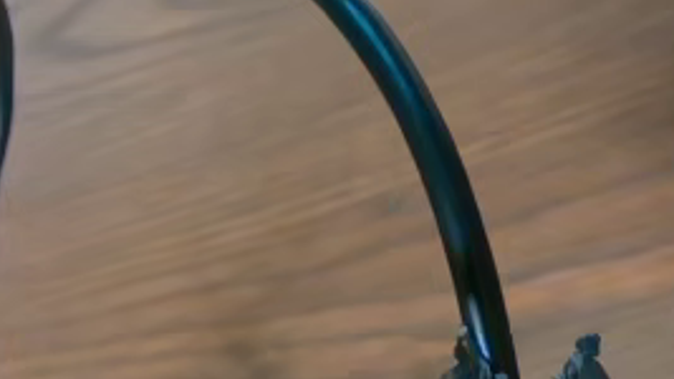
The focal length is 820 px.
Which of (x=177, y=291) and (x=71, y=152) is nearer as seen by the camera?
(x=177, y=291)

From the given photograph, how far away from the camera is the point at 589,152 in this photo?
331 mm

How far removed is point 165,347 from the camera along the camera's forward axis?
415mm

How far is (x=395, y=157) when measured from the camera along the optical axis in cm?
38.0

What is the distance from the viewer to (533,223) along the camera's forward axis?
1.099 feet

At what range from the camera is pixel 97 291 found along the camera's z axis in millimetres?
448

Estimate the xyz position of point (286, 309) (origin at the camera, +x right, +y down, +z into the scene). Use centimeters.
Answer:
(-2.0, 5.3, 38.6)

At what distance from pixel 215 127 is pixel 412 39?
0.379 ft

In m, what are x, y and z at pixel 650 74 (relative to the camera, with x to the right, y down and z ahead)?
(0.132, -0.048, 0.327)

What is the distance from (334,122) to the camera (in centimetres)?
40.5

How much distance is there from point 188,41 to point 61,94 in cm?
8.9

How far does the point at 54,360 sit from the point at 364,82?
0.21 meters

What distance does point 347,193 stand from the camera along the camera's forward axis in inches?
15.28

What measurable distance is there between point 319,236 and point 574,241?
0.400 ft

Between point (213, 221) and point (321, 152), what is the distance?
2.57 inches

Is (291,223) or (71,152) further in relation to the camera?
(71,152)

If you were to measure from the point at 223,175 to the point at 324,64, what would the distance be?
75mm

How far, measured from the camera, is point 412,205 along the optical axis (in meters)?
0.37

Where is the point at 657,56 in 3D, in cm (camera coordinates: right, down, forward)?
(13.6, -5.6, 32.8)

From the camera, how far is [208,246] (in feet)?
1.38
